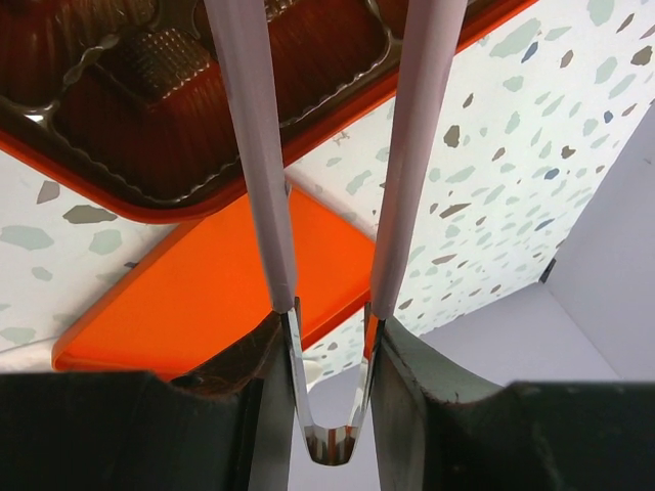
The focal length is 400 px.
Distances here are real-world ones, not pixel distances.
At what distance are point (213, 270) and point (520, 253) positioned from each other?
0.335m

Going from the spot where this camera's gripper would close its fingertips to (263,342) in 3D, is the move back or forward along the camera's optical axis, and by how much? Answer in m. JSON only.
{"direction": "back", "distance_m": 0.055}

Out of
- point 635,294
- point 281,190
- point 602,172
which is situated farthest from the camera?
point 635,294

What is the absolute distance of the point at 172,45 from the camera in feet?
0.445

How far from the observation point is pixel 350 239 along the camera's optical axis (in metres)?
0.277

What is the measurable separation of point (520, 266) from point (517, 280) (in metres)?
0.043

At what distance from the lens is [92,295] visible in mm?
221

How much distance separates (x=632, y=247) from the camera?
41.7cm

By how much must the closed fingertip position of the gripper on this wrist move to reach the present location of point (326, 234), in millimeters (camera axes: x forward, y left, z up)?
(110, 4, 29)

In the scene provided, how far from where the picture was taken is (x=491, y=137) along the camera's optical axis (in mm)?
253

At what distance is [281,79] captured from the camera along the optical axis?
12.6 cm

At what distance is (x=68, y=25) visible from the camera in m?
0.102

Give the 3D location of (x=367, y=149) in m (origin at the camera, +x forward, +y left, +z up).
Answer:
(0.218, -0.017, 0.055)

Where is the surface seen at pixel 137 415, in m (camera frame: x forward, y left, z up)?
(0.034, 0.017, -0.014)

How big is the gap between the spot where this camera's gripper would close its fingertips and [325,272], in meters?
0.148

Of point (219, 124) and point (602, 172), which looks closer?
point (219, 124)

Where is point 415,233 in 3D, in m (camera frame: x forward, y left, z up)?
(0.311, -0.061, 0.014)

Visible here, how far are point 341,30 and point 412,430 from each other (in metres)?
0.115

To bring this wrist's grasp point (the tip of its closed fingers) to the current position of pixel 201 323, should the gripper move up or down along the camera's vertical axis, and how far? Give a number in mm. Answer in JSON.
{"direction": "down", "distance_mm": 33}

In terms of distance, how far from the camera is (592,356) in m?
0.542

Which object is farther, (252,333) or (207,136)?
(207,136)

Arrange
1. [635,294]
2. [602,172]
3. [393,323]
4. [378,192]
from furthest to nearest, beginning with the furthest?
[635,294], [602,172], [378,192], [393,323]

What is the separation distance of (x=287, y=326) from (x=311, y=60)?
82mm

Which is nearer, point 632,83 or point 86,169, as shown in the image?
point 86,169

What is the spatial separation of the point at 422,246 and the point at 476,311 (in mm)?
302

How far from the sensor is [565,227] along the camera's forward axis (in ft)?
1.400
